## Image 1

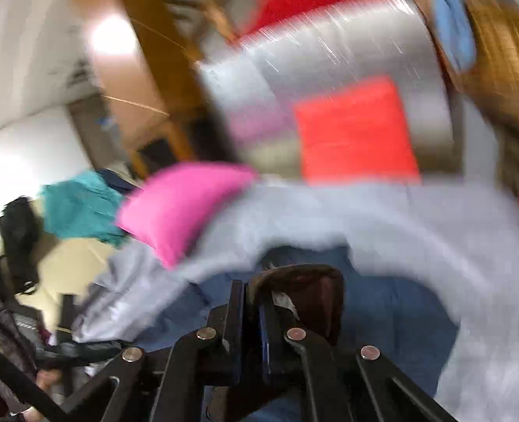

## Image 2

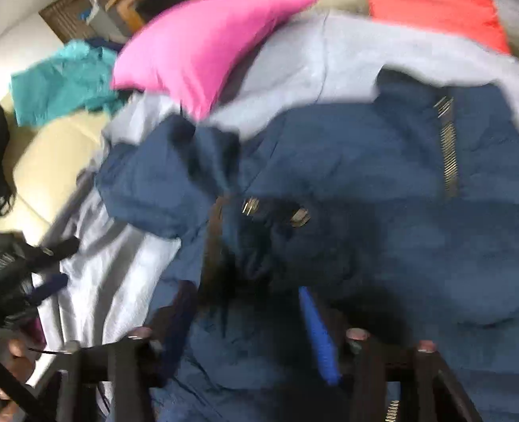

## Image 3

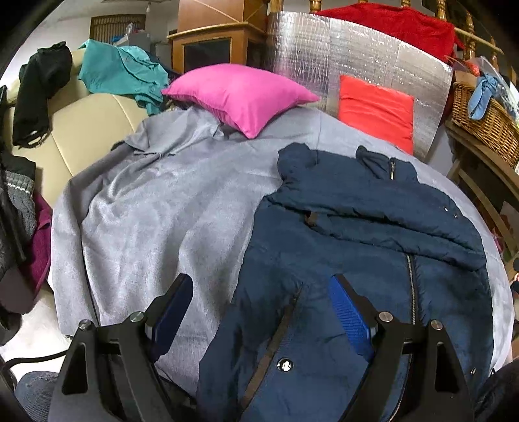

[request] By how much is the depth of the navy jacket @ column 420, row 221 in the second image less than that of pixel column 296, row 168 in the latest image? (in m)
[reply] 0.142
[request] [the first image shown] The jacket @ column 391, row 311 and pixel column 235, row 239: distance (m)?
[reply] 0.470
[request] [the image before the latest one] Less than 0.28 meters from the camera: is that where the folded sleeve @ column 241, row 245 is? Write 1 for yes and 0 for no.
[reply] 1
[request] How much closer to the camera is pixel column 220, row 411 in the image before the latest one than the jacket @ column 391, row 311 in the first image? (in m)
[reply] 0.126
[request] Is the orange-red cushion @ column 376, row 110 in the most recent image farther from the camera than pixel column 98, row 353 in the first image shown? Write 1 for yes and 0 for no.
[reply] 1
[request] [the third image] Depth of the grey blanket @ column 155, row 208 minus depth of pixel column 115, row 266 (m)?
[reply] 0.077
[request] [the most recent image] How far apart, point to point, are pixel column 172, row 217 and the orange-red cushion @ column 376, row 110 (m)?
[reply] 0.948
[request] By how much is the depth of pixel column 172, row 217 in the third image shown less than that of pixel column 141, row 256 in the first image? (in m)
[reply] 0.468
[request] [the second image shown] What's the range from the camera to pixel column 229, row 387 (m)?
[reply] 0.148
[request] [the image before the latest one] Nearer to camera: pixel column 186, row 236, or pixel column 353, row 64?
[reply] pixel column 186, row 236
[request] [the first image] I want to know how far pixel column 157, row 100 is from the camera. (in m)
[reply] 0.908
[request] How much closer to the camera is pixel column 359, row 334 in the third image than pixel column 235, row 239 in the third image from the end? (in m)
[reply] 0.595
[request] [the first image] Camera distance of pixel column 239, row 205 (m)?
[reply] 0.721
